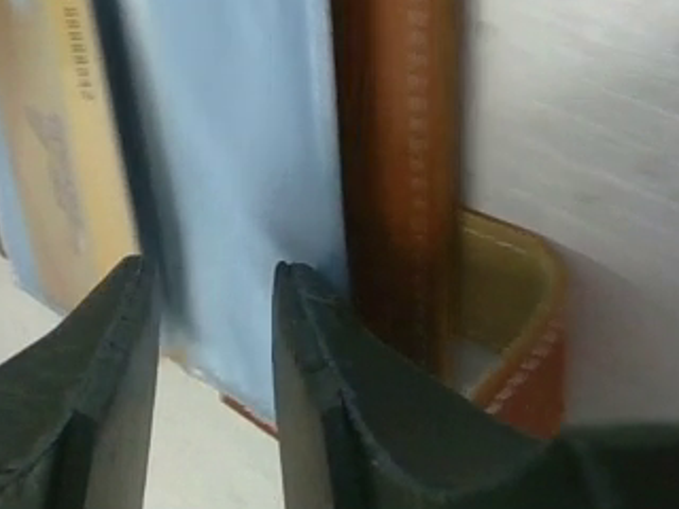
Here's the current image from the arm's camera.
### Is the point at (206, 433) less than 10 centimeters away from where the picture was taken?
No.

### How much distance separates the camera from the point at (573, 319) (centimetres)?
12.8

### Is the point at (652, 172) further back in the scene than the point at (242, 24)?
No.

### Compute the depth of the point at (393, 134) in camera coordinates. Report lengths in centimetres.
13.0

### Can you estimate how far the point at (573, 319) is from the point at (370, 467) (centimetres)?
6.3

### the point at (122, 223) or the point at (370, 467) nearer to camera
point at (370, 467)

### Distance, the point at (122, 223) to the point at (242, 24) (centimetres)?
5.8

